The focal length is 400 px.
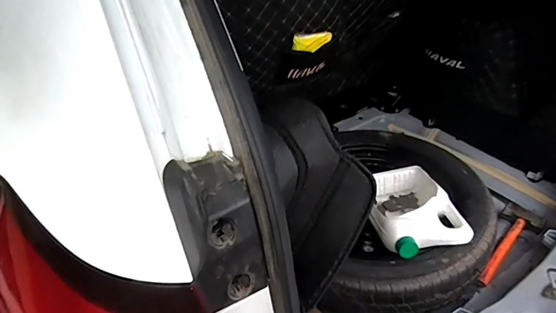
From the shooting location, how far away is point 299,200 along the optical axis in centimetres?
65.9

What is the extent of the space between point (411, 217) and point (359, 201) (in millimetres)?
355

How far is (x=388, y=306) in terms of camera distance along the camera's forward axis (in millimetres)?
890

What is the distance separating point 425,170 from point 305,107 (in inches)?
25.07

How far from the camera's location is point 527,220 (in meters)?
1.130

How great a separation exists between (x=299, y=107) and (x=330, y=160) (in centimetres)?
10.2

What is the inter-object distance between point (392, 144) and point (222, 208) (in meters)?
1.006

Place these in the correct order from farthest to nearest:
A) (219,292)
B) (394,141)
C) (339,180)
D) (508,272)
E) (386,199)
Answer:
1. (394,141)
2. (386,199)
3. (508,272)
4. (339,180)
5. (219,292)

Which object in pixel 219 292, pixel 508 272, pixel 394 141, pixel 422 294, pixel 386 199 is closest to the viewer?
pixel 219 292

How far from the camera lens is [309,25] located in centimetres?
108.6

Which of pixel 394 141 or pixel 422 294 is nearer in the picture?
pixel 422 294

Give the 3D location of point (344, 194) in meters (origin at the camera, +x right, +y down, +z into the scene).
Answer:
(0.114, 0.065, 0.676)

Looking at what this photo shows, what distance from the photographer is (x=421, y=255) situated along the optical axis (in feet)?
3.047

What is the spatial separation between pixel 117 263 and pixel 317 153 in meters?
0.417

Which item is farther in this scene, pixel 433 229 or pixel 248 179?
pixel 433 229

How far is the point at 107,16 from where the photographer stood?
1.078 feet

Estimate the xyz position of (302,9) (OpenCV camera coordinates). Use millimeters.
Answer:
(64, -385, 1049)

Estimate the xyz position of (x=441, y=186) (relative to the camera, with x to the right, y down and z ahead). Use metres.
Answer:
(0.446, 0.081, 1.069)

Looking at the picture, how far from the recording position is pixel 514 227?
112.9 centimetres

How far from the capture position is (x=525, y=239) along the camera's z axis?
111.5 centimetres

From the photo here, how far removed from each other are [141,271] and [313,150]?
41.2 cm

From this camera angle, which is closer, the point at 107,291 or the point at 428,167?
the point at 107,291

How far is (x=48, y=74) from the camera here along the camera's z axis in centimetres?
45.5
